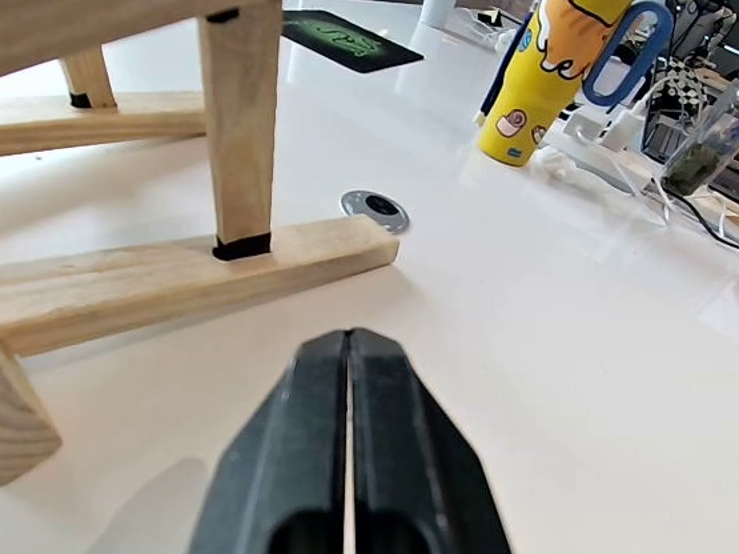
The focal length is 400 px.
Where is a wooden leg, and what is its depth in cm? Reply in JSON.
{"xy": [239, 36], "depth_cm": 13.8}
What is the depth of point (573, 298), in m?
0.321
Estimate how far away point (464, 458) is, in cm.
6.4
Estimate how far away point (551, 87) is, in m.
0.430
